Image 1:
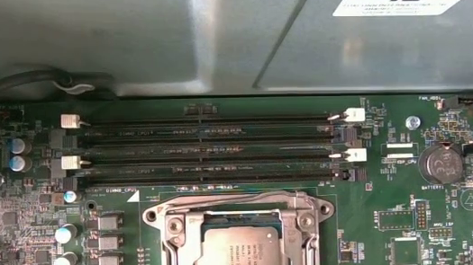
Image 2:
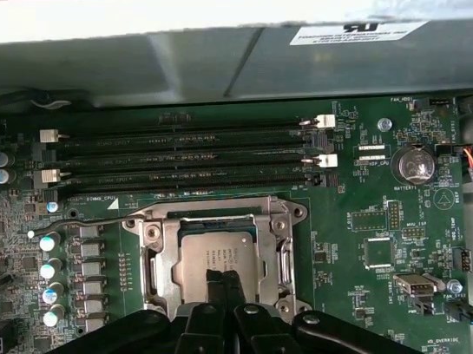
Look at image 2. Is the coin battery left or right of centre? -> right
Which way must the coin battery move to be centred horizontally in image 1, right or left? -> left
